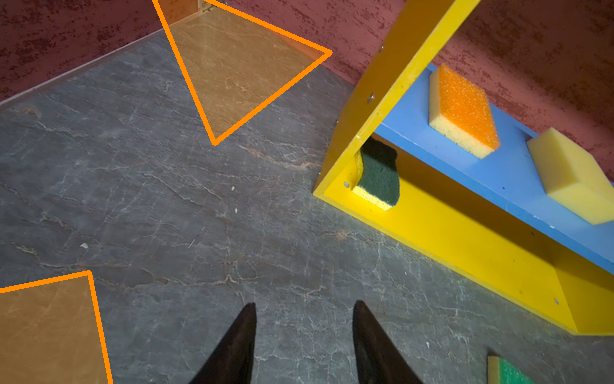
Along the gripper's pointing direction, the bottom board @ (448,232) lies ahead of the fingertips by 23.1 cm.
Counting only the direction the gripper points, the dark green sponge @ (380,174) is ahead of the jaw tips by 24.6 cm.
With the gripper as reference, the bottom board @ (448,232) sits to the right.
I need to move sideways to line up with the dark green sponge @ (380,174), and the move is 12.1 cm right.
